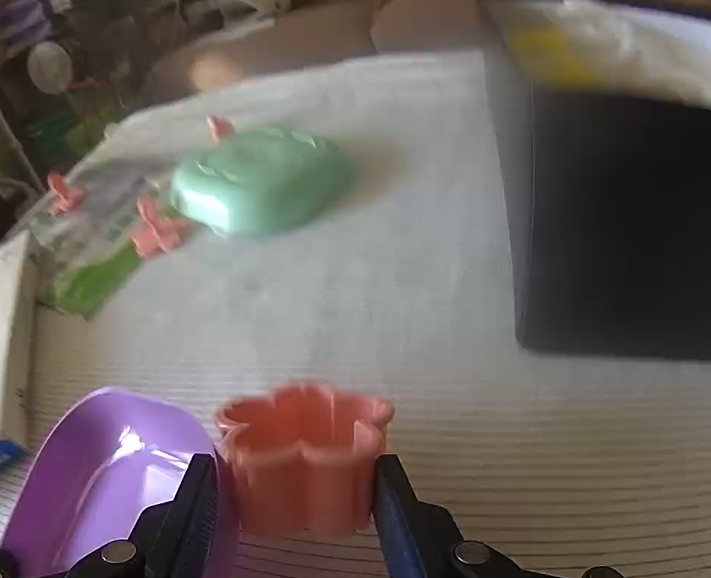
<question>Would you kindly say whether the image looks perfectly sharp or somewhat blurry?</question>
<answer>Somewhat blurry</answer>
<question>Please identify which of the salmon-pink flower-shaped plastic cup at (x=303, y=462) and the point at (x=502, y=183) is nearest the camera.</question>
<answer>salmon-pink flower-shaped plastic cup at (x=303, y=462)</answer>
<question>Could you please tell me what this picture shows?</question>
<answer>A robot gripper is positioned around a salmon-pink flower-shaped container on a light-coloured, partly striped surface, with a purple dish, a mint-green object and a large dark box nearby.</answer>
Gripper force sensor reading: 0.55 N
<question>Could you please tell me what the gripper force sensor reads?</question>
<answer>0.55 N</answer>
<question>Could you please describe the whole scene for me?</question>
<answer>The view looks across a pale covered surface, with two dark gripper fingers at the bottom on either side of a pink flower-shaped container. A purple dish sits to the left, and a shiny mint-green object lies further back near some small pink pieces and something green. A large dark box stands on the right, and the background is cluttered and blurred.</answer>
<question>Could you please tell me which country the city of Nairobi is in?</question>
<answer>Kenya</answer>
